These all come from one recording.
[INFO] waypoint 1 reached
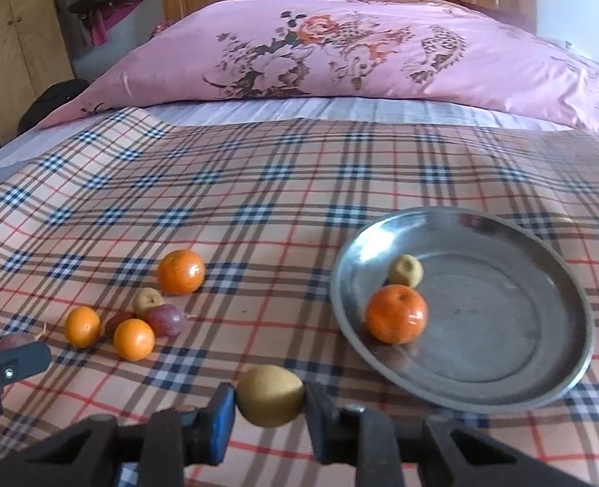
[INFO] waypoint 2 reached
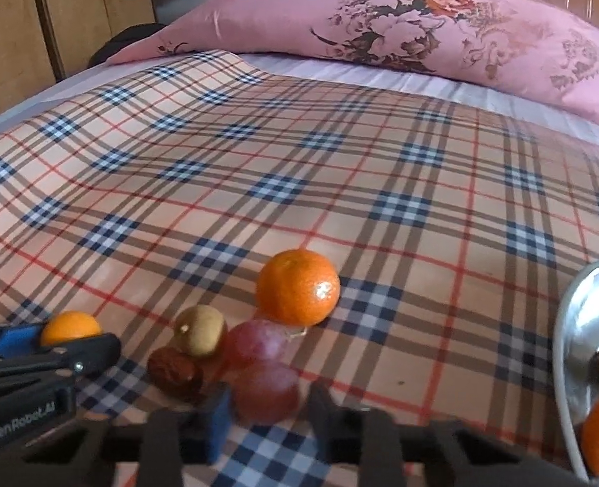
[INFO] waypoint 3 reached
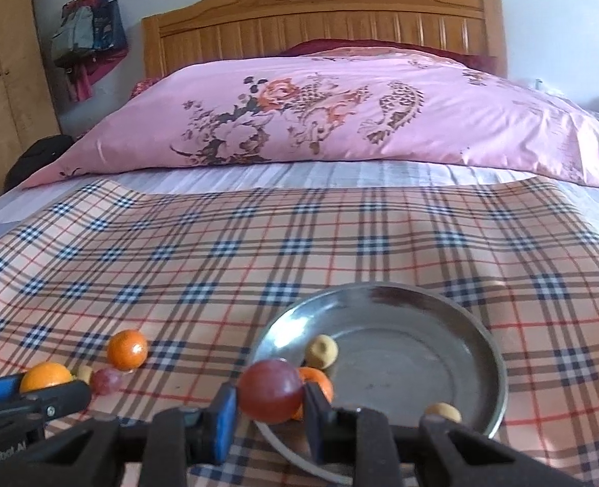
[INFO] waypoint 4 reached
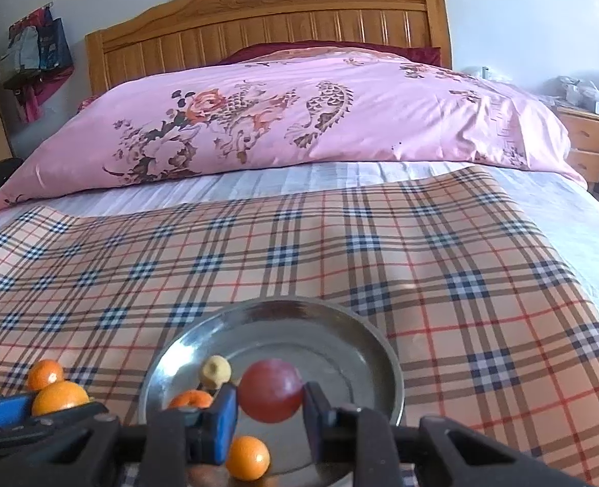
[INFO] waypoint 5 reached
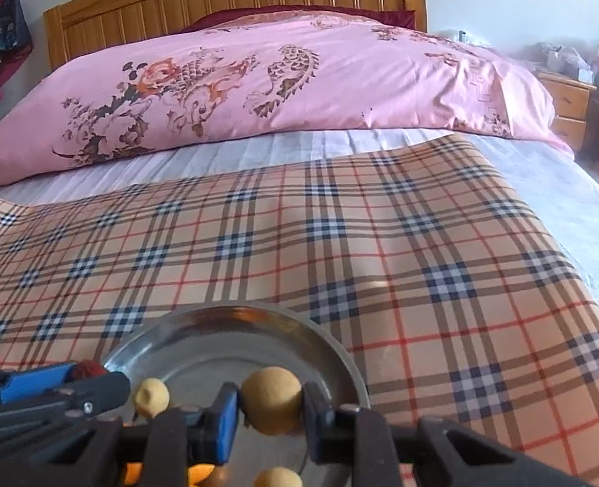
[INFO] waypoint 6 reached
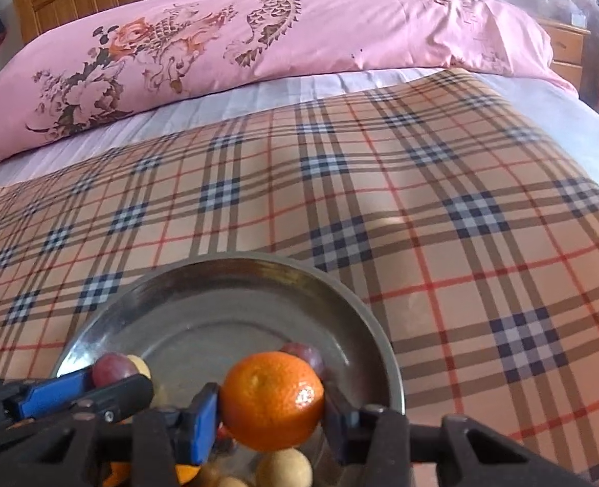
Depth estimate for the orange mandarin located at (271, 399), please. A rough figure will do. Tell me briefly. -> 11 cm, roughly.
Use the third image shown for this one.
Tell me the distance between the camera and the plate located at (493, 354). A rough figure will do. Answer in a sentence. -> The camera is 28 cm from the plate located at (493, 354).
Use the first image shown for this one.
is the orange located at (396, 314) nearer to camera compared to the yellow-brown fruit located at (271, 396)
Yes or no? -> No.
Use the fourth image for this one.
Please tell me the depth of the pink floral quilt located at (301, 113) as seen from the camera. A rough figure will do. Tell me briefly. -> About 84 cm.
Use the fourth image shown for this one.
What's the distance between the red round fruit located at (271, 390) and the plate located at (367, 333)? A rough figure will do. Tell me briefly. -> About 21 cm.
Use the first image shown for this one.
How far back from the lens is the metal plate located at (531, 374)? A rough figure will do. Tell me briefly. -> Close to 22 cm.
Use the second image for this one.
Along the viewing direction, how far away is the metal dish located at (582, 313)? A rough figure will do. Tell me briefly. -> 17 cm from the camera.
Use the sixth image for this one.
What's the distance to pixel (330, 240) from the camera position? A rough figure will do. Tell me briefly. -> Estimated at 27 cm.
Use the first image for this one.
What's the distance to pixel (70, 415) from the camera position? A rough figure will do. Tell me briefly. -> Maybe 21 cm.
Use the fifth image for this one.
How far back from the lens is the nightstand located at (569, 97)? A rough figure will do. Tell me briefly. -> Depth: 149 cm.
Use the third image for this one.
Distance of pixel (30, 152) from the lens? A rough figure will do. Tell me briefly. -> Around 178 cm.
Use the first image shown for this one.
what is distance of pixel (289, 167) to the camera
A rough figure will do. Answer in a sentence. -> I'd estimate 50 cm.
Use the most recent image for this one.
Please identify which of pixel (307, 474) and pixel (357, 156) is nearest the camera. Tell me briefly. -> Pixel (307, 474), I think.
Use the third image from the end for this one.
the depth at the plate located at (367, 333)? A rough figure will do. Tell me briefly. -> Approximately 32 cm.
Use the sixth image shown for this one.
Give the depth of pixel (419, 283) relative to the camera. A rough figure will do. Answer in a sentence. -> Its depth is about 23 cm.
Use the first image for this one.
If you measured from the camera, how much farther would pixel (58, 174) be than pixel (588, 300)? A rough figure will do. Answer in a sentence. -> The gap is 29 cm.
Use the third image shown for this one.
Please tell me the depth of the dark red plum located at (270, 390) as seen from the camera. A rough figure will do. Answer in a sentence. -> I'd say 13 cm.
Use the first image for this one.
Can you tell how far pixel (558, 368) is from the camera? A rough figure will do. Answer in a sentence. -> Pixel (558, 368) sits about 21 cm away.
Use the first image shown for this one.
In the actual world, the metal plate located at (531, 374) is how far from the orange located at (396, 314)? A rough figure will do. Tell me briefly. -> Somewhere around 11 cm.
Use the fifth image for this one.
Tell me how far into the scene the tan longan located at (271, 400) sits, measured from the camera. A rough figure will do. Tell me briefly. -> Roughly 12 cm from the viewpoint.
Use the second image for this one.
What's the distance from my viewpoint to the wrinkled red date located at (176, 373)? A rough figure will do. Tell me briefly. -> Around 16 cm.
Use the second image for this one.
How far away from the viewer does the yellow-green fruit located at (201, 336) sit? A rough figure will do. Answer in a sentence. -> I'd estimate 17 cm.
